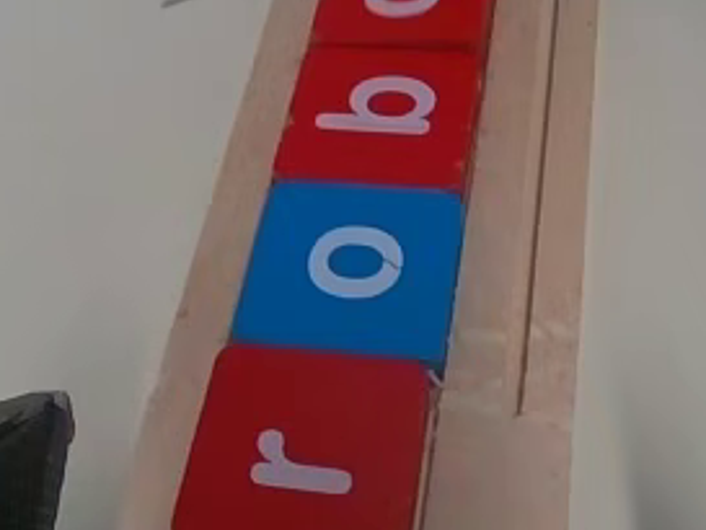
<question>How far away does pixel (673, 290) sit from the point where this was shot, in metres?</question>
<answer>0.159</answer>
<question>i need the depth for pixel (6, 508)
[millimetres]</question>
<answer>85</answer>
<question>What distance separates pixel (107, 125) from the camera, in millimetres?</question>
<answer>192</answer>
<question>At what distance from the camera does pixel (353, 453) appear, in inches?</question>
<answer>5.3</answer>
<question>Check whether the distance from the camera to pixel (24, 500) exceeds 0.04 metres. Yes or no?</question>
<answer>Yes.</answer>
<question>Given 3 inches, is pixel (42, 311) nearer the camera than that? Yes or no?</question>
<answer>No.</answer>
